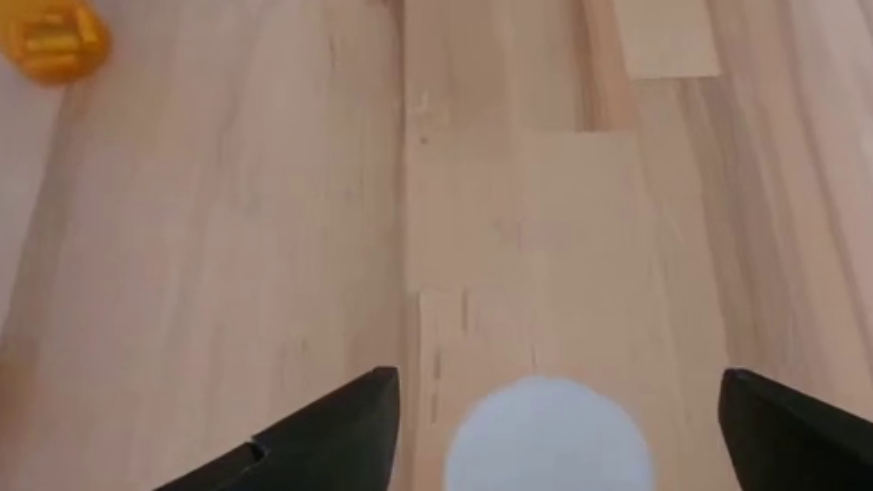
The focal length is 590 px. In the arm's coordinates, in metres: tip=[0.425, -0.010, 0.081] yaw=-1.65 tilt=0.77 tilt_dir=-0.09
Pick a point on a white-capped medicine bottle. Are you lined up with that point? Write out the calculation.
White-capped medicine bottle: pixel (545, 484)
Where the gripper would land if lowered straight down: (559, 414)
Offset right in the image ≈ -0.003 m
Offset up in the image ≈ -0.014 m
Image right, in the arm's axes = (cos(yaw), sin(yaw)) = (cos(-1.65), sin(-1.65)) = (-0.079, -0.997)
Image up, in the arm's axes = (-sin(yaw), cos(yaw)) = (0.997, -0.079)
Move = offset right × image right + offset up × image up = -0.003 × (-0.079, -0.997) + (-0.014) × (0.997, -0.079) = (-0.014, 0.004) m
Goal = tip + move = (0.425, -0.010) + (-0.014, 0.004) = (0.411, -0.006) m
Distance to move = √((-0.014)² + 0.004²) = 0.015 m
Lined up (within 0.02 m)? 0.015 < 0.02, so yes
